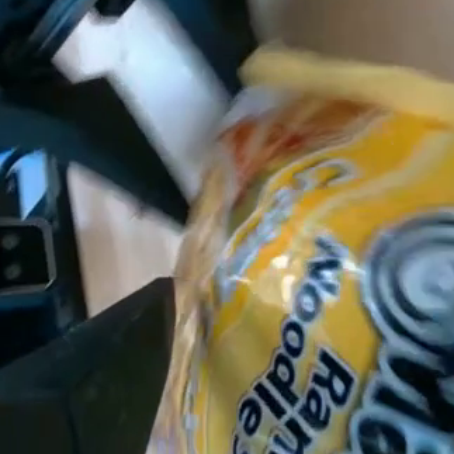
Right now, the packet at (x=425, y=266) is 4.0 cm from the gripper tips.
